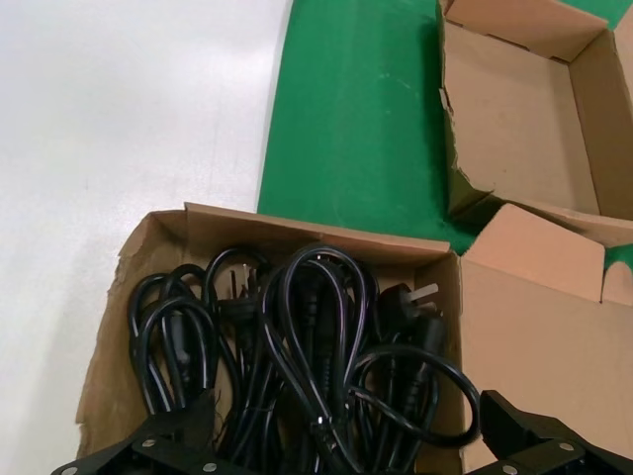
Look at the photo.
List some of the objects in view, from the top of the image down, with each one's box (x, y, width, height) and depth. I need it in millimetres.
1. brown cardboard box: [439, 0, 194, 226]; 425 mm
2. brown cardboard box: [77, 204, 387, 270]; 211 mm
3. brown cardboard box: [461, 204, 172, 254]; 295 mm
4. black power cable: [128, 244, 352, 230]; 203 mm

